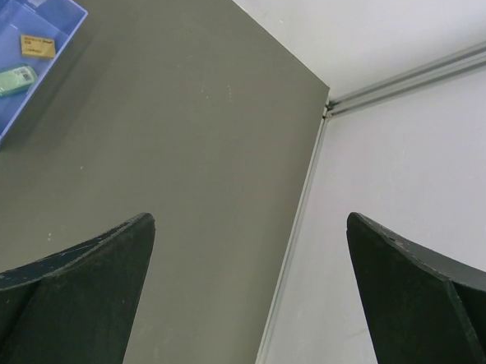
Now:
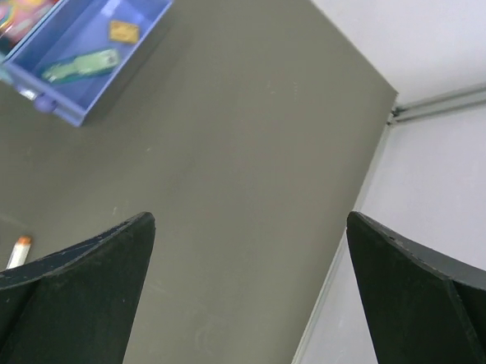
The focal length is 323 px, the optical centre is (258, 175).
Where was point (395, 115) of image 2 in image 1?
[329, 109]
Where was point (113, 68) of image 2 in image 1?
[30, 86]
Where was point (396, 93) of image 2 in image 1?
[328, 88]
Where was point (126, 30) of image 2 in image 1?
[40, 45]
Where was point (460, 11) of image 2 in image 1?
[373, 8]
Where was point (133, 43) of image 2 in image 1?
[50, 58]
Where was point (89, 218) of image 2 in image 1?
[20, 249]
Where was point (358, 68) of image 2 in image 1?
[290, 67]
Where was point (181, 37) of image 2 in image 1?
[104, 48]
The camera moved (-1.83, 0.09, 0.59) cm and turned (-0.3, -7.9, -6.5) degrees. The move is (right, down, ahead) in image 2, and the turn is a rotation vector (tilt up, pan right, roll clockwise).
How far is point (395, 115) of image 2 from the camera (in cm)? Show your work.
Match in image 1: (329, 109)
Lens distortion: small
Corrected for the turn = (329, 109) rotated by (0.3, 7.9, 6.5) degrees = (385, 116)
Shift in x = 385 - 395 = -10 px
Pixels from centre = 385 - 258 = 127 px
Depth = (focal length × move right - pixels from centre × move ahead) / shift = (323 × (-1.83) - 127 × 0.59) / (-10) = (-591.09 - 74.93) / (-10) = -666.02 / (-10) = 66.6 cm
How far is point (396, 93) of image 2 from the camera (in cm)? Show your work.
Match in image 1: (328, 88)
Lens distortion: small
Corrected for the turn = (328, 88) rotated by (0.3, 7.9, 6.5) degrees = (387, 94)
Shift in x = 387 - 396 = -9 px, too small to triangulate
Depth by eye ≈ 65.6 cm
